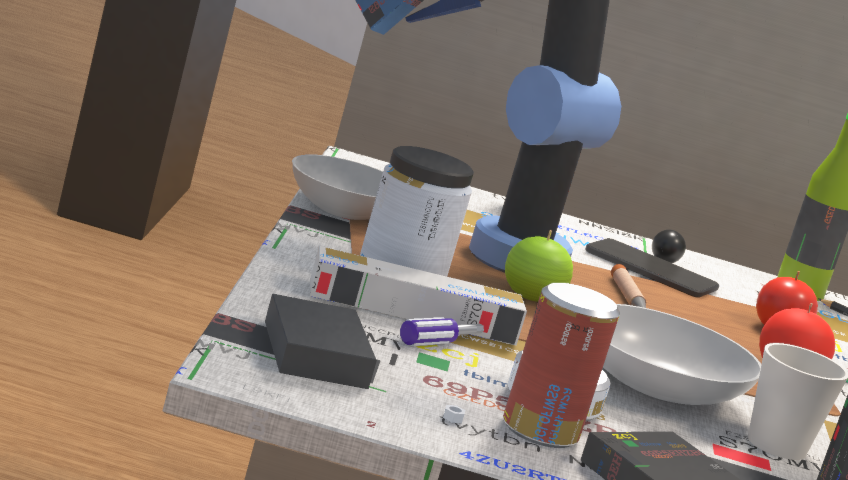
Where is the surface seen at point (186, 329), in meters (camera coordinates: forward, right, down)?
(3.278, -0.420, 0.158)

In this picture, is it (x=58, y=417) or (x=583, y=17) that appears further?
(x=58, y=417)

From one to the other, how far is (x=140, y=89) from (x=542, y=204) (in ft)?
5.912

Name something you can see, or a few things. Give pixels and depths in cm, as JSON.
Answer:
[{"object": "box", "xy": [415, 294], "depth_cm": 170.4}, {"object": "can", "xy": [561, 365], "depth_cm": 148.5}]

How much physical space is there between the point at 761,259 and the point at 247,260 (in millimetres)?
1495

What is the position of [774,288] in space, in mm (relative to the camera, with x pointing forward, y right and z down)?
(1987, 375, 52)

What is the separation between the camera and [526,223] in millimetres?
1944

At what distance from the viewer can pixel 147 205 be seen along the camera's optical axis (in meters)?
3.651

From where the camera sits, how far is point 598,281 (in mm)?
2009

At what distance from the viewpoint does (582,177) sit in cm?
247.2

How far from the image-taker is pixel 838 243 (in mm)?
2172

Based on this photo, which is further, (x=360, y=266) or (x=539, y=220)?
(x=539, y=220)

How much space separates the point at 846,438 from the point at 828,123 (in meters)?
0.953

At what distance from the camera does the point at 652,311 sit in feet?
5.896

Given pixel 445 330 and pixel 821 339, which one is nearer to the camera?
pixel 445 330

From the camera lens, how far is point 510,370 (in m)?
1.662

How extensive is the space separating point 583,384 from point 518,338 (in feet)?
0.767

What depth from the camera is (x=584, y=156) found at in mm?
2464
